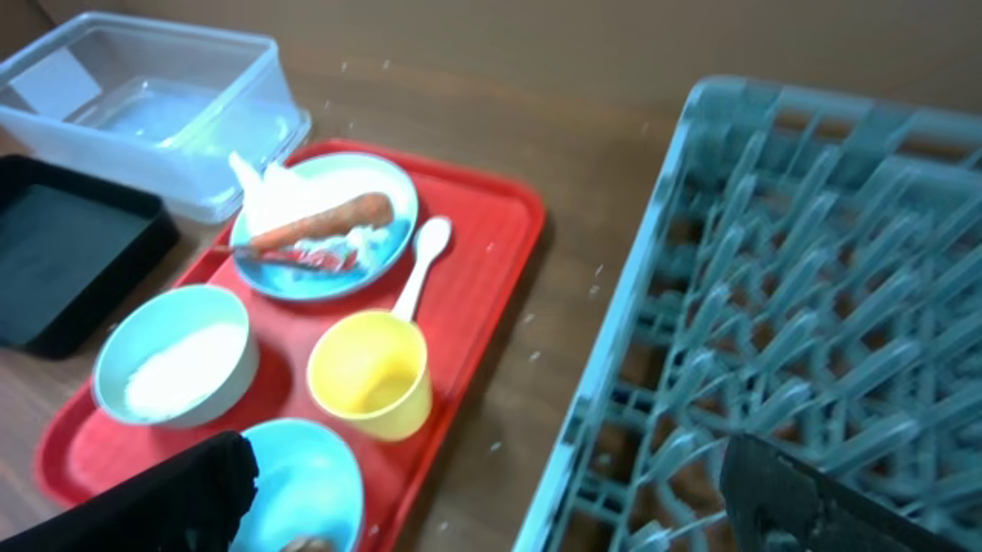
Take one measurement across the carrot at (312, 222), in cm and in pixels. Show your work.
Physical span ≈ 12.6 cm
Edge pixels: (262, 233), (391, 206)
Span in the image = √((391 − 262)² + (233 − 206)²) = 132 px
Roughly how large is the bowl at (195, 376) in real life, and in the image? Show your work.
Physical span ≈ 12.2 cm
Edge pixels: (98, 355), (258, 355)
Span in the image = 258 − 98 = 160 px
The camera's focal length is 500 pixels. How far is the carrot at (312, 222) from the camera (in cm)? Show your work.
Distance from the camera = focal length × physical span / span in the image = 500 × 12.6 / 132 = 47.7 cm
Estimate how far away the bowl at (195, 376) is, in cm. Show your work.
Distance from the camera = focal length × physical span / span in the image = 500 × 12.2 / 160 = 38.1 cm
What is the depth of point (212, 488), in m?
0.081
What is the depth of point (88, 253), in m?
0.514
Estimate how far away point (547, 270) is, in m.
0.454
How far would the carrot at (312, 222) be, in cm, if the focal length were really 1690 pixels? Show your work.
Distance from the camera = focal length × physical span / span in the image = 1690 × 12.6 / 132 = 161.3 cm
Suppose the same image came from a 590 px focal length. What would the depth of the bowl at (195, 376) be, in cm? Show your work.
Distance from the camera = focal length × physical span / span in the image = 590 × 12.2 / 160 = 45.0 cm
